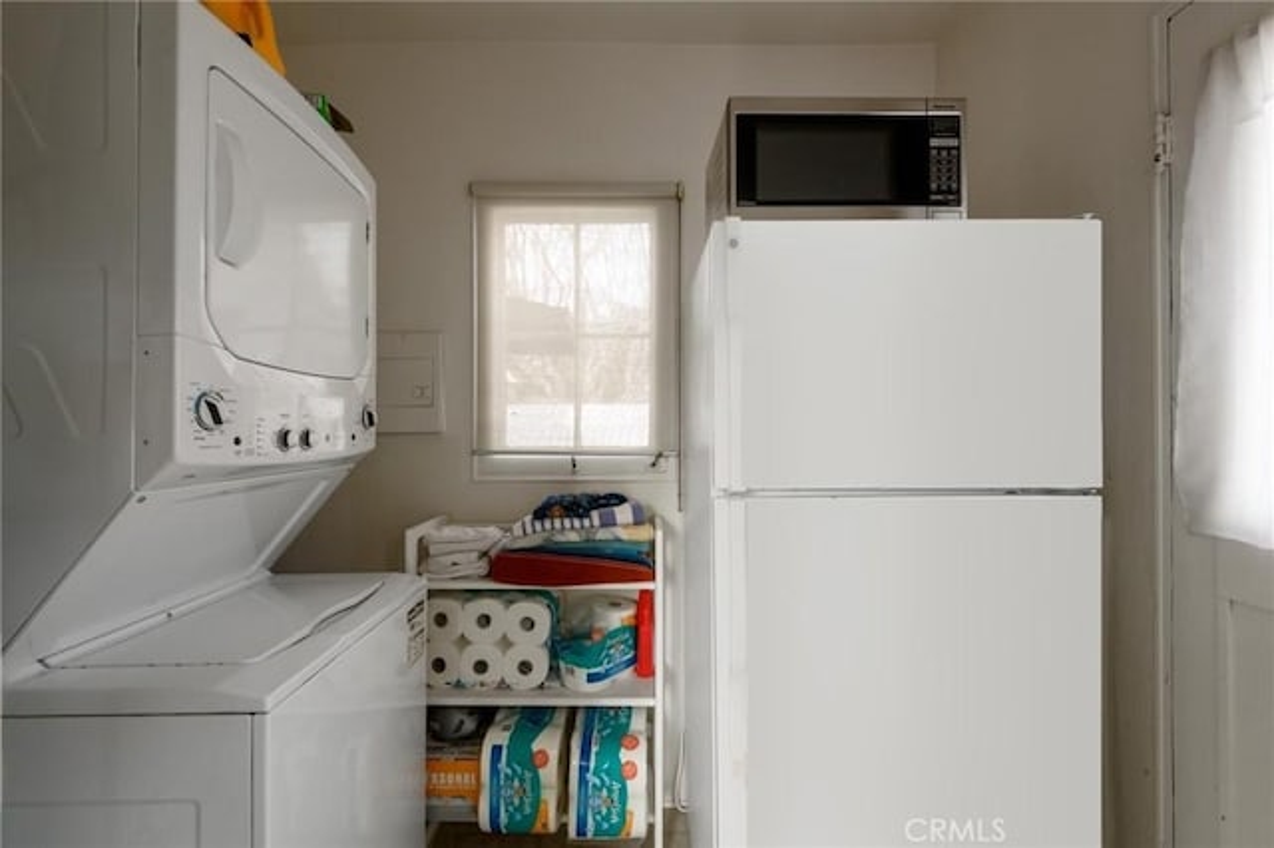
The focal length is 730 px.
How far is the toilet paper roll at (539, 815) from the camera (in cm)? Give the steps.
Endpoints: (477, 813), (565, 816)
Real size ≈ 23.6 cm
Size in the image = √((565 - 477)² + (816 - 813)²) = 88 px
Depth = focal length · real size / size in the image = 730 · 23.6 / 88 = 195.8 cm
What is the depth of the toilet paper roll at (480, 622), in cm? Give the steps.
Endpoints: (483, 595), (483, 644)
Real size ≈ 13.6 cm
Size in the image = 644 - 595 = 49 px
Depth = focal length · real size / size in the image = 730 · 13.6 / 49 = 202.6 cm
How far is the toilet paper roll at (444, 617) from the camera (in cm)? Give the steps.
Endpoints: (445, 595), (445, 638)
Real size ≈ 12.1 cm
Size in the image = 638 - 595 = 43 px
Depth = focal length · real size / size in the image = 730 · 12.1 / 43 = 205.4 cm
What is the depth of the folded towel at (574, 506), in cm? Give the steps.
Endpoints: (534, 508), (628, 501)
Real size ≈ 27.9 cm
Size in the image = √((628 - 534)² + (508 - 501)²) = 94 px
Depth = focal length · real size / size in the image = 730 · 27.9 / 94 = 216.7 cm
